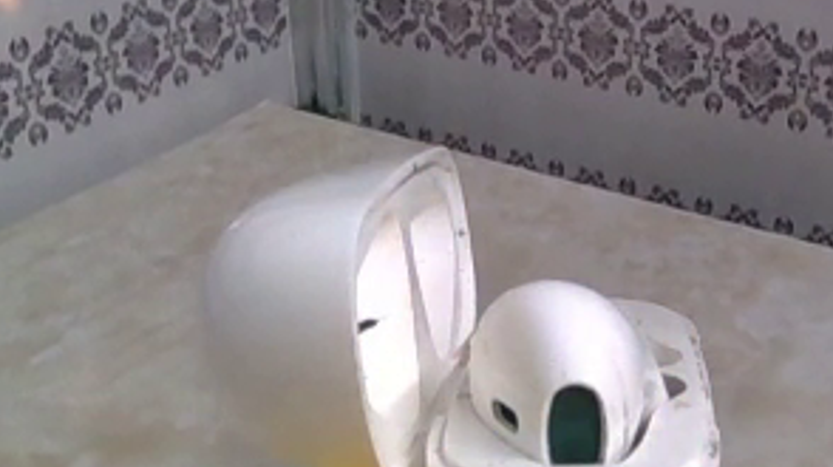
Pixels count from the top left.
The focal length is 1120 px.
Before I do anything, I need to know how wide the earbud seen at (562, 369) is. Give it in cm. Maybe 1.3cm.
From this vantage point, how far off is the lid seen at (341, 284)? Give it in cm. The camera is 6.9cm from the lid seen at (341, 284).
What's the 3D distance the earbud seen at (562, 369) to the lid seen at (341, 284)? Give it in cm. They're about 1.5cm apart.
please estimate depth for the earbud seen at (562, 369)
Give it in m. That's 0.071m.
